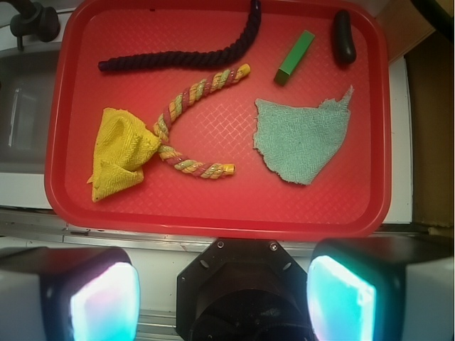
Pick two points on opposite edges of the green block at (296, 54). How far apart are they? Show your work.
Real span ≈ 7.5 cm
Edge pixels: (277, 83), (310, 33)
Span in the image = sqrt((310 - 277)^2 + (83 - 33)^2) = 60 px
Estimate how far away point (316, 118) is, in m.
0.281
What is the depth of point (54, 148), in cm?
27.3
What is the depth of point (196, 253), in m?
0.283
